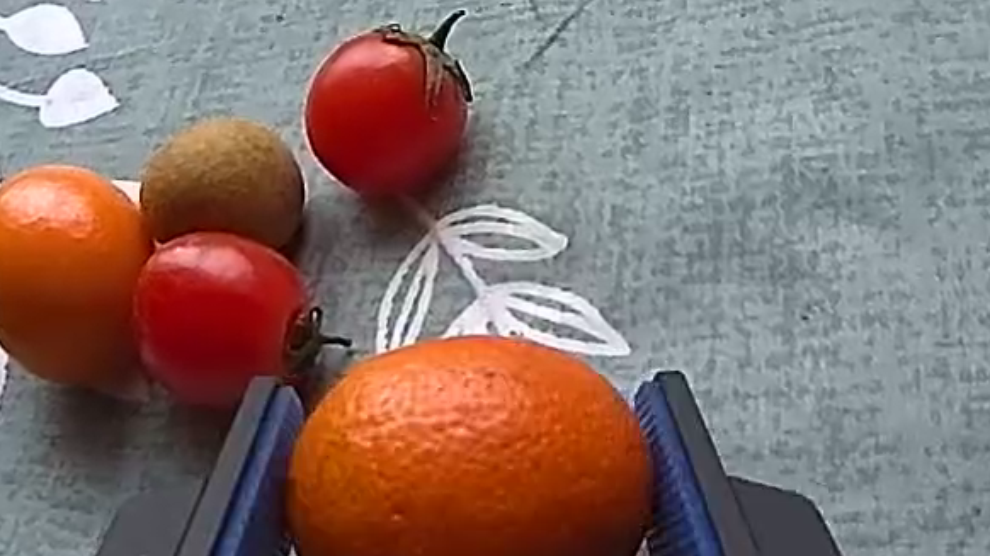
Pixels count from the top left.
[request] So how far away from us is the large round orange at (461, 483) in this picture, in cm? Number only.
[reply] 9.7
[request] How broad is the fruit at (386, 99), in cm? Number only.
[reply] 2.8
